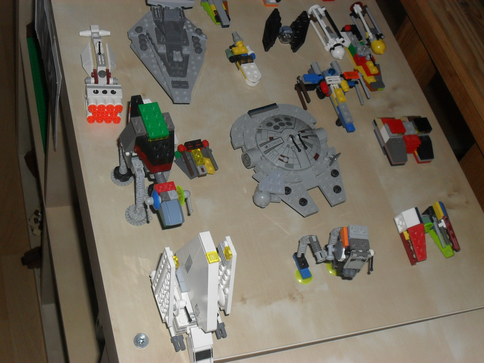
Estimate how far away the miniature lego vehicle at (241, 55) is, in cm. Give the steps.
Endpoints: (233, 31), (255, 85)
Actual span ≈ 6.1 cm
Span in the image = √((255 - 233)² + (85 - 31)²) = 58 px
Focal length ≈ 680 px
Depth = focal length · actual span / span in the image = 680 · 6.1 / 58 = 71.5 cm
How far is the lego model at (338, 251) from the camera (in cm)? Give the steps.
Endpoints: (295, 263), (369, 244)
Actual span ≈ 6.6 cm
Span in the image = √((369 - 295)² + (263 - 244)²) = 76 px
Depth = focal length · actual span / span in the image = 680 · 6.6 / 76 = 59.1 cm
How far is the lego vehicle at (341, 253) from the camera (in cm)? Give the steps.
Endpoints: (295, 263), (369, 244)
Actual span ≈ 6.6 cm
Span in the image = √((369 - 295)² + (263 - 244)²) = 76 px
Depth = focal length · actual span / span in the image = 680 · 6.6 / 76 = 59.1 cm
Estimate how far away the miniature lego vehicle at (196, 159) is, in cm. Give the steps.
Endpoints: (186, 141), (200, 177)
Actual span ≈ 3.5 cm
Span in the image = √((200 - 186)² + (177 - 141)²) = 39 px
Depth = focal length · actual span / span in the image = 680 · 3.5 / 39 = 61.0 cm
